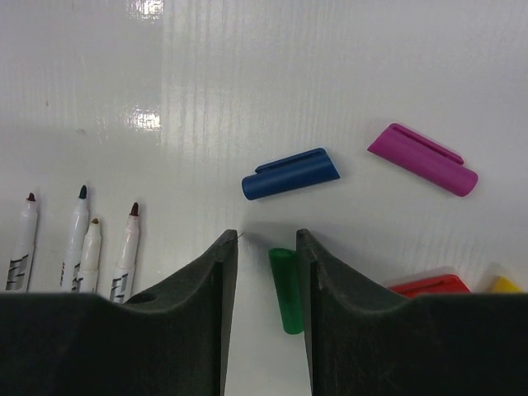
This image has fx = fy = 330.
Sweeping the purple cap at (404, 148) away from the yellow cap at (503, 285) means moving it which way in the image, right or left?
left
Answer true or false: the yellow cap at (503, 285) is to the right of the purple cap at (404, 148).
true
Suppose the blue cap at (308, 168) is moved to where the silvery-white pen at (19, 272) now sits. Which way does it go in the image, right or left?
left
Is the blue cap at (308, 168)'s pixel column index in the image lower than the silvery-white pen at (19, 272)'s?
no
